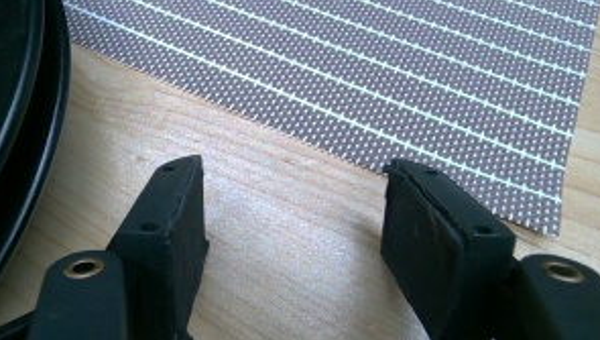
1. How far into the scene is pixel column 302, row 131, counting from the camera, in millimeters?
~127 mm
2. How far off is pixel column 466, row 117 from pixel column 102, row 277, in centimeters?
~11.2 cm
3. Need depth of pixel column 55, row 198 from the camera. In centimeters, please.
~11.0 cm
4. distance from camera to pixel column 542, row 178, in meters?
~0.126 m
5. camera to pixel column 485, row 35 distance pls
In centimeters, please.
~15.4 cm
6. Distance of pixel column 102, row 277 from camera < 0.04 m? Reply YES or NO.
NO
